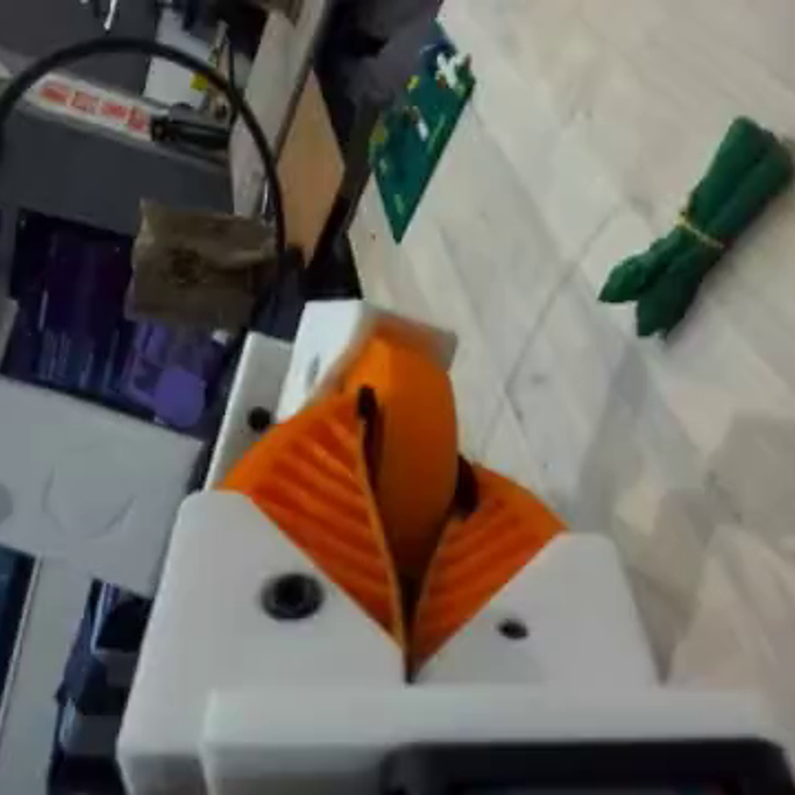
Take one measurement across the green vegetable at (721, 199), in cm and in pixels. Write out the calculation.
Physical span ≈ 8.8 cm
Opposite edges: (636, 307), (774, 134)
Span in pixels = √((774 − 636)² + (307 − 134)²) = 221 px
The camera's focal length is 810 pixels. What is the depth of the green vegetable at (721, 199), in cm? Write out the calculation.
Distance from the camera = focal length × physical span ÷ span in pixels = 810 × 8.8 ÷ 221 = 32.3 cm
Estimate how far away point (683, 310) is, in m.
0.36
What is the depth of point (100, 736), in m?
0.44
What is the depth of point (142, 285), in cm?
145.7
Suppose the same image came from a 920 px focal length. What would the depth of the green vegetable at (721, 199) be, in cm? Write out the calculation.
Distance from the camera = focal length × physical span ÷ span in pixels = 920 × 8.8 ÷ 221 = 36.6 cm
